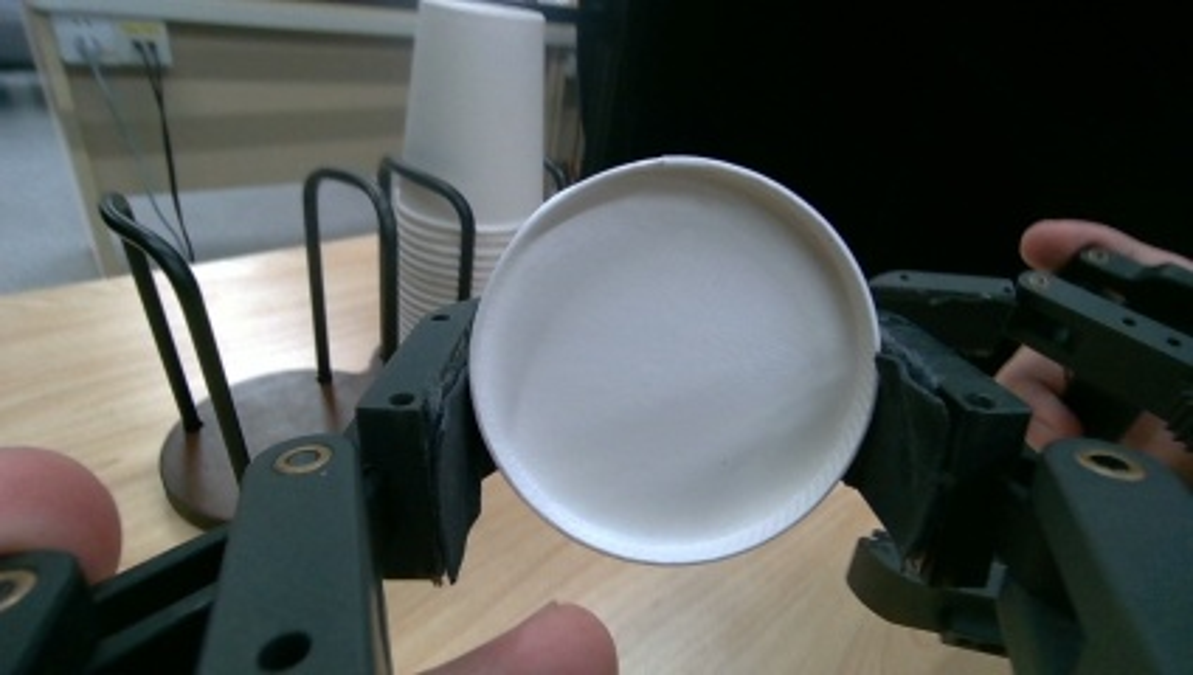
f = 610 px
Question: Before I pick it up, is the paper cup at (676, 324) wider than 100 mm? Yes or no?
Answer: No.

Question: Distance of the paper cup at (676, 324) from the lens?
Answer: Depth: 9.1 cm.

